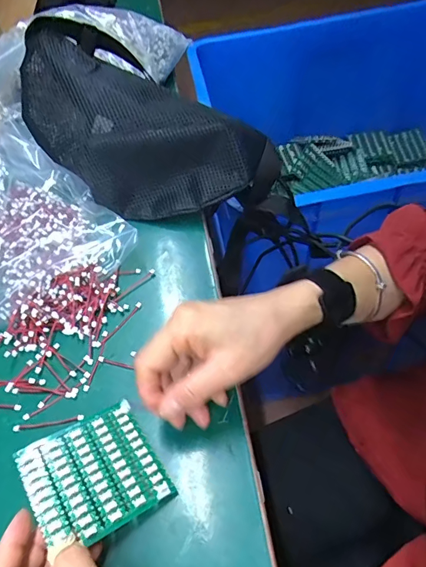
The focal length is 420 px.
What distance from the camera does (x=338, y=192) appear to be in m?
0.533

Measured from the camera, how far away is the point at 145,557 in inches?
10.74

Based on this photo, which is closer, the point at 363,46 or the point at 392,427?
the point at 392,427

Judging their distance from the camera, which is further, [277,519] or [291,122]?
[291,122]

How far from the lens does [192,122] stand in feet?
1.428

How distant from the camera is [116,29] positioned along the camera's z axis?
21.98 inches

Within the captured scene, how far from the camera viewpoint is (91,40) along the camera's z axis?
0.455 meters

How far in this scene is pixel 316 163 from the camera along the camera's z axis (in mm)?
924

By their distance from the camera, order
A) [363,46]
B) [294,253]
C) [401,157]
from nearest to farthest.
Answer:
[294,253]
[363,46]
[401,157]

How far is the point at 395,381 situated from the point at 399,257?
170 millimetres

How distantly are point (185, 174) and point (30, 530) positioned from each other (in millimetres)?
341

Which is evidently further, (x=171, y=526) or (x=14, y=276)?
(x=14, y=276)

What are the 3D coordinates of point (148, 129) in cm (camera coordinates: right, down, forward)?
(-6.8, -16.1, 44.1)

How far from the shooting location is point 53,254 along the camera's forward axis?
15.65 inches

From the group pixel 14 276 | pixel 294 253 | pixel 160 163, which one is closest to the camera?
pixel 14 276

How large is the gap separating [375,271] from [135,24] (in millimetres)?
480

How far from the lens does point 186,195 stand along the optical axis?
443 mm

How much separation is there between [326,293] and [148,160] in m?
0.250

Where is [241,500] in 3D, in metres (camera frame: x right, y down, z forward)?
(0.021, 0.156, 0.293)

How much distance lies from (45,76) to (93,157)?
0.103 meters

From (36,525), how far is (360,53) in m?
0.963

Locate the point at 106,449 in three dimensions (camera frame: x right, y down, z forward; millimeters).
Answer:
(-80, 124, 302)

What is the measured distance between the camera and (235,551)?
10.81 inches
